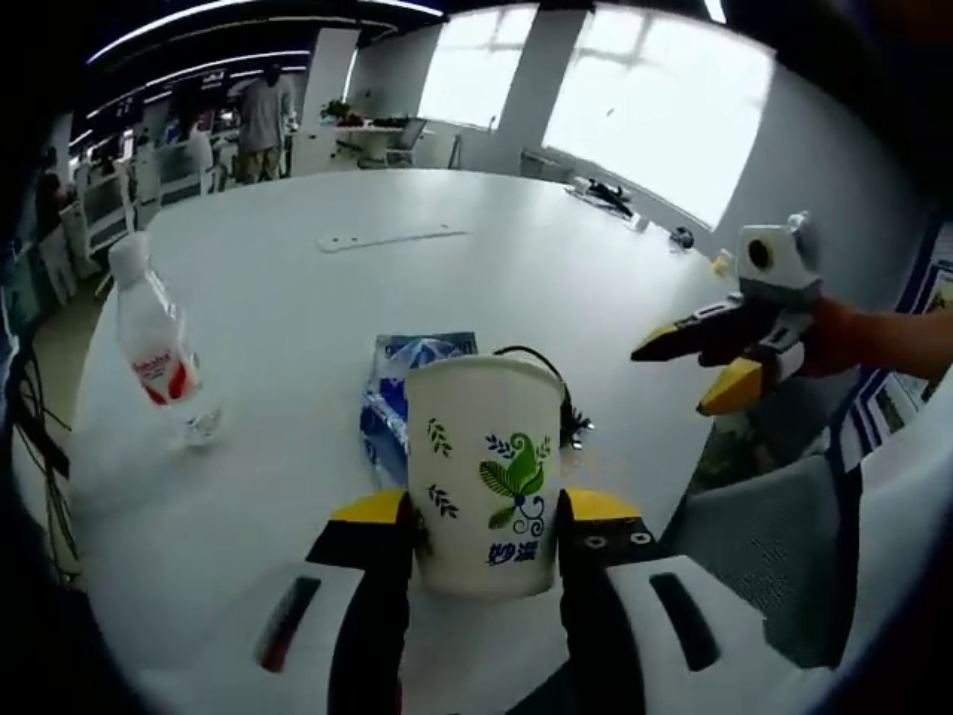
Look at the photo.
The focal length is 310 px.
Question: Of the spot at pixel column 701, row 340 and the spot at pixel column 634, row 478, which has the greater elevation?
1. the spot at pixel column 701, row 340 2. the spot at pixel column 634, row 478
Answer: 1. the spot at pixel column 701, row 340

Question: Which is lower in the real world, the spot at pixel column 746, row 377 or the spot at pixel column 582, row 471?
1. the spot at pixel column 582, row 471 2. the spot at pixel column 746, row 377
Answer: 1. the spot at pixel column 582, row 471

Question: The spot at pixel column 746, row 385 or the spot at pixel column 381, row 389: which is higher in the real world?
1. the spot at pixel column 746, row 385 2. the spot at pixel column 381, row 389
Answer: 1. the spot at pixel column 746, row 385

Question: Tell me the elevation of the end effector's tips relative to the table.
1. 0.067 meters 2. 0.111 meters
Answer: 2. 0.111 meters

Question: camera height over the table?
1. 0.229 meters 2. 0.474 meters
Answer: 1. 0.229 meters

